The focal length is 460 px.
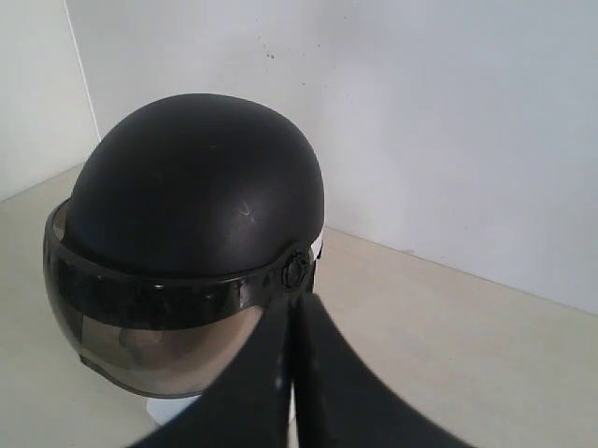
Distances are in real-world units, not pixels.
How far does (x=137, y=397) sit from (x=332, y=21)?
1.965 feet

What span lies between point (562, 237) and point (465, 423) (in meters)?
0.311

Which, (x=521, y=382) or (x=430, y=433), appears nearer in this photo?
(x=430, y=433)

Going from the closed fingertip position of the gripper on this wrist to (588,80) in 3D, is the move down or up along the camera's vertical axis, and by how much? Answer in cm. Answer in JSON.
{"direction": "up", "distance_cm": 18.4}

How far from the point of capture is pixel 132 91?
3.399 feet

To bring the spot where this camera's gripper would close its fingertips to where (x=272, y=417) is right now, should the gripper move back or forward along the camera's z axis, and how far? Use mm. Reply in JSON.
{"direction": "back", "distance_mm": 54}

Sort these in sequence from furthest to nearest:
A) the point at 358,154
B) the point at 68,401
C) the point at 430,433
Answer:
1. the point at 358,154
2. the point at 68,401
3. the point at 430,433

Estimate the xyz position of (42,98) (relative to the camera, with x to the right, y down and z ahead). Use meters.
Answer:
(-0.560, -0.231, 1.020)

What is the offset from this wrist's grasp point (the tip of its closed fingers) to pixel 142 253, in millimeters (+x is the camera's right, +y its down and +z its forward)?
(-90, -3, 148)

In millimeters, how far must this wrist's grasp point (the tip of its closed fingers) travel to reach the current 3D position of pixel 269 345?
31

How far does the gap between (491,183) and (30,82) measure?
0.930m

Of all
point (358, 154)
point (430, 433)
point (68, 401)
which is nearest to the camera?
point (430, 433)

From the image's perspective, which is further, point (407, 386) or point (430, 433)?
point (407, 386)

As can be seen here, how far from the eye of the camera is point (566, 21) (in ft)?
1.826

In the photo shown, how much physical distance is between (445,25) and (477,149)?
18.5 cm

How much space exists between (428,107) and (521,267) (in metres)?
0.299

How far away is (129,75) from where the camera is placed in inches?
39.85

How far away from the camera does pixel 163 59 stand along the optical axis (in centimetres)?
93.6

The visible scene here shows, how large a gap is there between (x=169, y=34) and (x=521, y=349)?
0.815 meters

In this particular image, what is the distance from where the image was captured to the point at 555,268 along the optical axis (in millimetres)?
715

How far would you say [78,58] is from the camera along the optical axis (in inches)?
42.03

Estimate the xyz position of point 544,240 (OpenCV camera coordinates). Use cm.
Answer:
(37.3, 5.6, 70.2)

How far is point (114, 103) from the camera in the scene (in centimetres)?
108.6

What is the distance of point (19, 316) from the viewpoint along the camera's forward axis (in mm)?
719

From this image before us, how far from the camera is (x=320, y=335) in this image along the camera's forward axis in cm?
9.4

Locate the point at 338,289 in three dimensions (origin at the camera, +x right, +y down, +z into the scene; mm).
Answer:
(68, 144, 766)
